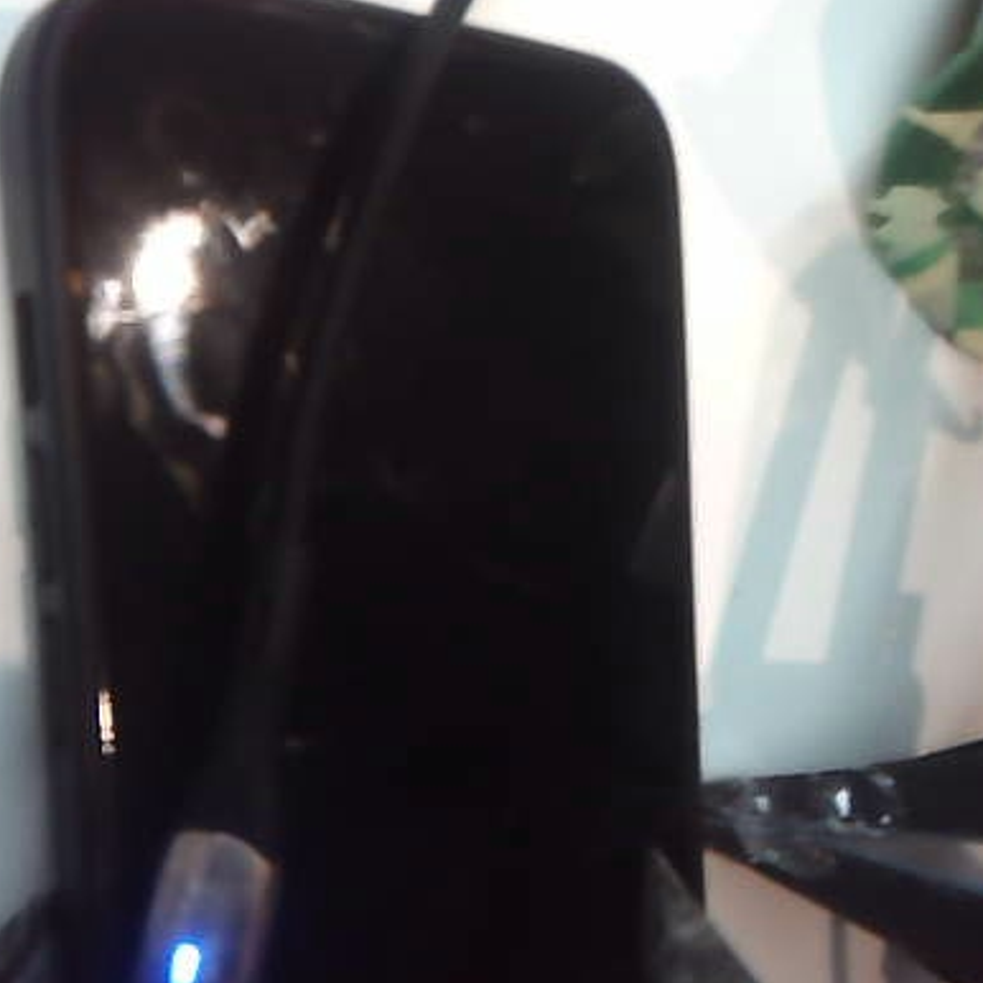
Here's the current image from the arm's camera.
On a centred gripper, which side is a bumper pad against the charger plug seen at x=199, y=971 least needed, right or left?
right
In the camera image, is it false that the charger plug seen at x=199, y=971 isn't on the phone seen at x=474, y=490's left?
yes
